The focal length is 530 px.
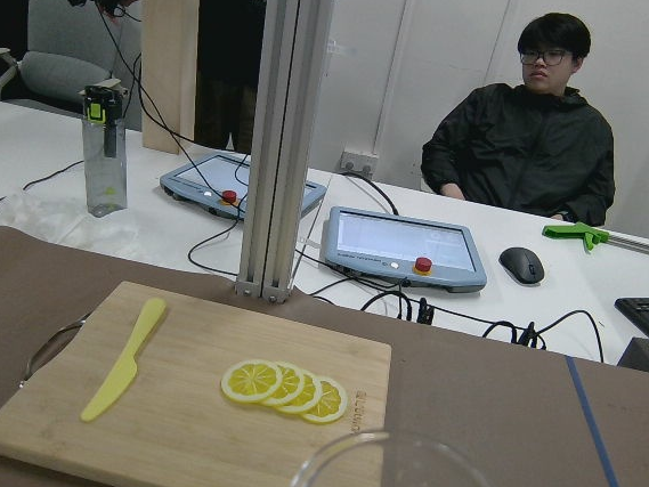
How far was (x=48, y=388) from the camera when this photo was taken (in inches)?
19.18

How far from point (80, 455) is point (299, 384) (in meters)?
0.197

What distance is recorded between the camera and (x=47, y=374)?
1.643 feet

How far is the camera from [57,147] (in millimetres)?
1218

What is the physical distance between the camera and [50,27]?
2284mm

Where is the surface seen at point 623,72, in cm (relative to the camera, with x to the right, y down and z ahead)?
(132.2, -75.7, 228.3)

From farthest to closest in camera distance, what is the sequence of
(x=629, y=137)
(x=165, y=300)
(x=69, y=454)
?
1. (x=629, y=137)
2. (x=165, y=300)
3. (x=69, y=454)

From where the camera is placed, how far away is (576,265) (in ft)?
3.686

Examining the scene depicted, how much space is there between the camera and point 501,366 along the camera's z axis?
2.086 ft

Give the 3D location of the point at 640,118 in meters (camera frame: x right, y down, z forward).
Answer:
(1.445, -0.574, 2.360)

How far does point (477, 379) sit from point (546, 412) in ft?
0.267

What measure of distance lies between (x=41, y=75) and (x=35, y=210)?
1762 millimetres

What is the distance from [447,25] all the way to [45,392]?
7.407ft

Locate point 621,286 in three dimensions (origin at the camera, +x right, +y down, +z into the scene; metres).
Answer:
(0.615, 0.090, 1.074)

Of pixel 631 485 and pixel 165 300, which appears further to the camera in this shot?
pixel 165 300

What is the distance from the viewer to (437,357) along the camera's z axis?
2.073ft

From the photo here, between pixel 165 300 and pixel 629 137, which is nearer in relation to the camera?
pixel 165 300

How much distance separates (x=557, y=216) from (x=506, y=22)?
1.094m

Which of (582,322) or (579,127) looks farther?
(579,127)

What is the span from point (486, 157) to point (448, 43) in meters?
0.924

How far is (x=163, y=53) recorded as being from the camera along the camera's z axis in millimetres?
1190

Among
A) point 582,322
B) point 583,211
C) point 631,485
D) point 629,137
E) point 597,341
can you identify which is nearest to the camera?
point 631,485

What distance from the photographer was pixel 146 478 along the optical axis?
1.403 feet
